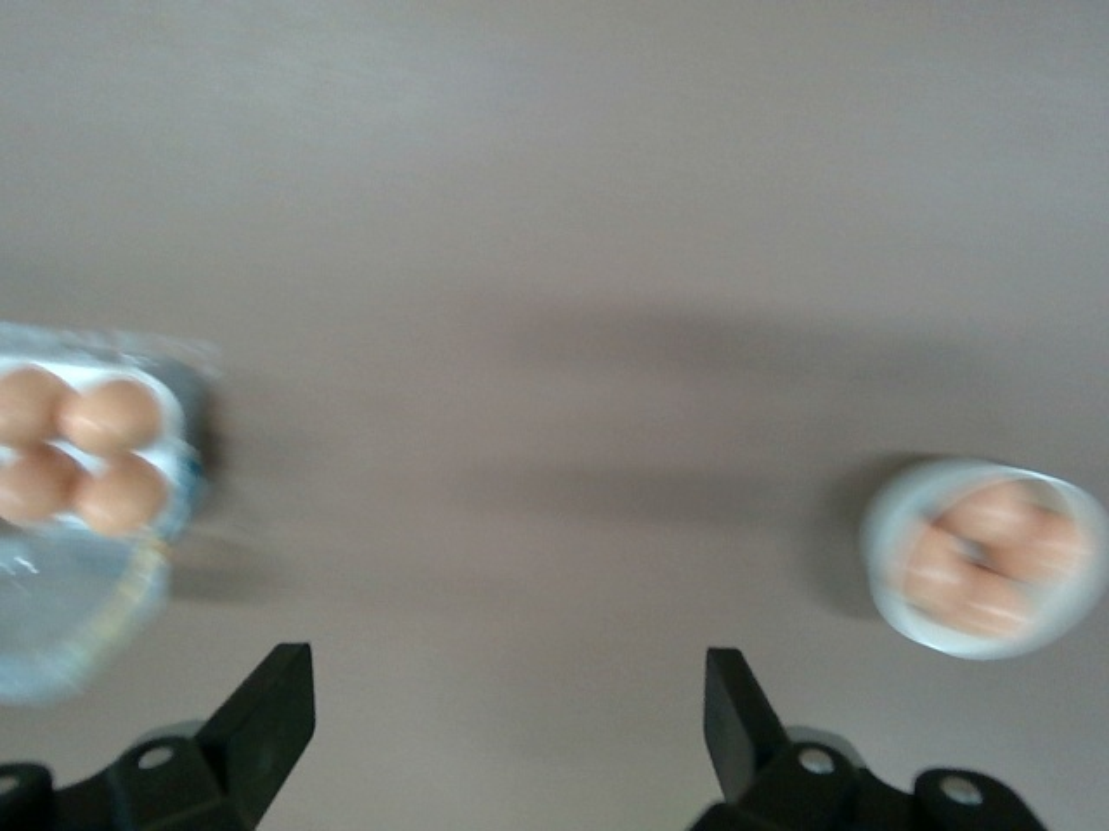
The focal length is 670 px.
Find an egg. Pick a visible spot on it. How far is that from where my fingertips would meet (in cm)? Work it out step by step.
Where the fingertips would meet: pixel (514, 662), depth: about 16.4 cm
Egg: pixel (113, 416), depth: about 33.9 cm
Ahead = object depth - fingertip depth = 33.9 - 16.4 = 17.5 cm
Right of the fingertips: about -21.7 cm
Down from the fingertips: about -6.1 cm
Straight-line distance = sqrt(ahead^2 + right^2 + down^2) = sqrt(17.5^2 + (-21.7)^2 + (-6.1)^2) = 28.5 cm
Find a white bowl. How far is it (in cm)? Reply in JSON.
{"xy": [919, 494], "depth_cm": 37.1}
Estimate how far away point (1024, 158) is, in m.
0.349
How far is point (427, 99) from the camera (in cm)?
33.7
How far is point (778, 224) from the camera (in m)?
0.359
